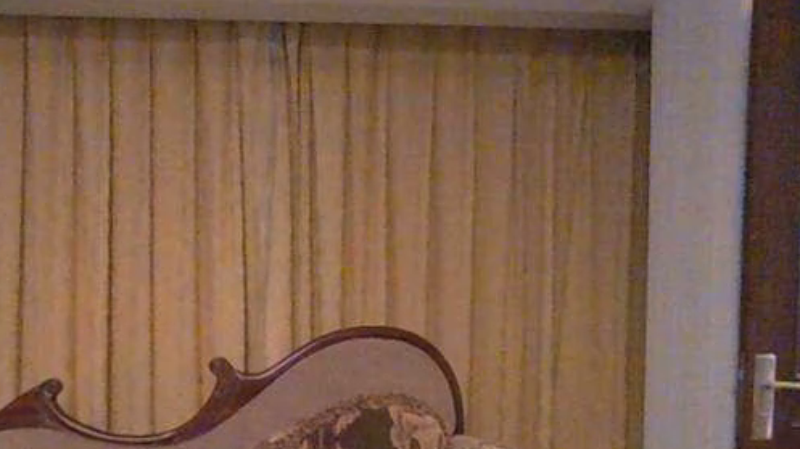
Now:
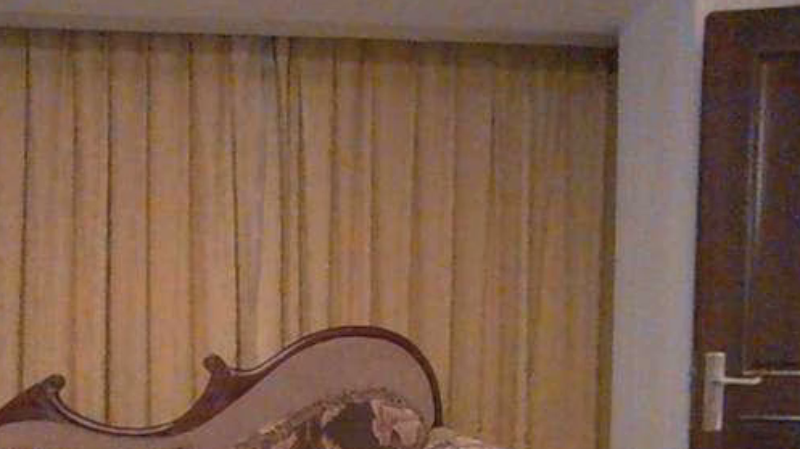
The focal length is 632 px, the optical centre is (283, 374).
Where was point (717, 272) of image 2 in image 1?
[767, 267]
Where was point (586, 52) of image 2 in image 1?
[615, 35]
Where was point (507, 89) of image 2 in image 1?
[531, 76]
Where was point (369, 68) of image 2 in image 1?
[384, 55]
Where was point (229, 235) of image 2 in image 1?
[236, 232]
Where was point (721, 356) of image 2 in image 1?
[772, 358]
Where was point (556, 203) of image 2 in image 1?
[582, 197]
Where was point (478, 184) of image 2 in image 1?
[500, 177]
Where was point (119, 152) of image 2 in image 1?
[122, 144]
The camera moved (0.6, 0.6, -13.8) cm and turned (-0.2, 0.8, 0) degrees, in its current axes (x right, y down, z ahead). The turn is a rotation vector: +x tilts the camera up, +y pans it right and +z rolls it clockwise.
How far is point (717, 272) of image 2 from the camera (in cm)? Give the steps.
In image 1: (767, 267)
Lens distortion: small
With the camera's turn undone = (767, 267) rotated by (0.2, -0.8, 0) degrees = (753, 266)
Shift in x = 753 - 717 = 36 px
Pixels from centre = 753 - 283 = 470 px
Depth = (focal length * move right - pixels from centre * move ahead) / shift = (632 * 0.6 - 470 * (-13.8)) / 36 = (379.2 - (-6486)) / 36 = 6865.2 / 36 = 190.7 cm
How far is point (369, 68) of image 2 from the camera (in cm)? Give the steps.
In image 1: (384, 55)
Lens distortion: small
With the camera's turn undone = (384, 55) rotated by (0.2, -0.8, 0) degrees = (375, 53)
Shift in y = 53 - 68 = -15 px
Pixels from centre = 53 - 374 = -321 px
Depth = (focal length * move down - pixels from centre * move ahead) / shift = (632 * 0.6 - (-321) * (-13.8)) / (-15) = (379.2 - 4429.8) / (-15) = -4050.6 / (-15) = 270.0 cm
